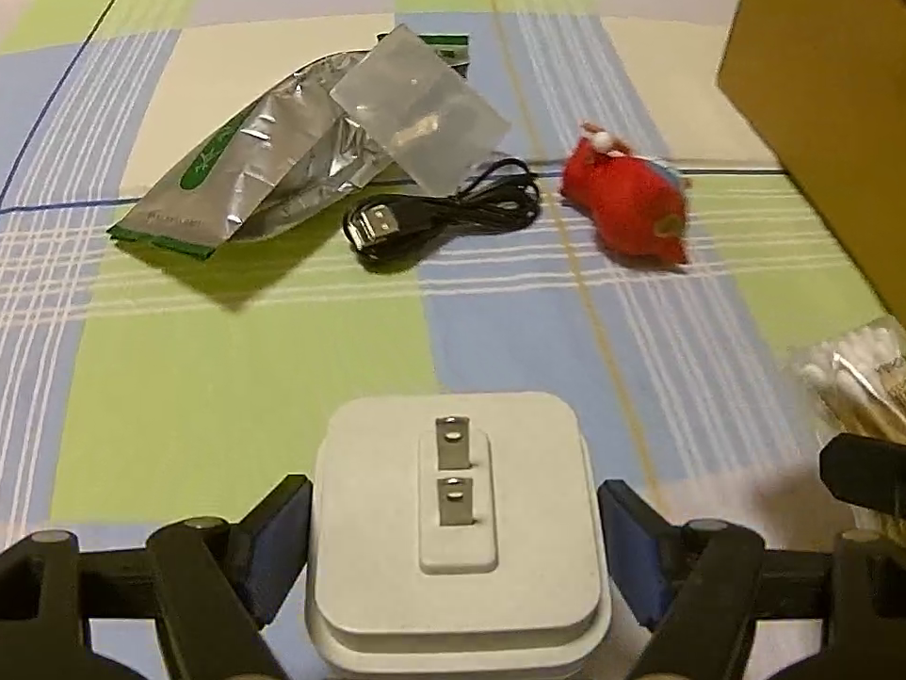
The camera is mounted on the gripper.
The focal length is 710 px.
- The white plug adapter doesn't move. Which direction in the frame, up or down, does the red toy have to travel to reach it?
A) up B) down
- B)
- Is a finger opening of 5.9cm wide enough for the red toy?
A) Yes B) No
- A)
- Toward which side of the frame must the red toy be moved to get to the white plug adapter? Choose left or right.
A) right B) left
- B)
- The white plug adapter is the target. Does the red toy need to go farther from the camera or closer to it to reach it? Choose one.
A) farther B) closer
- B)
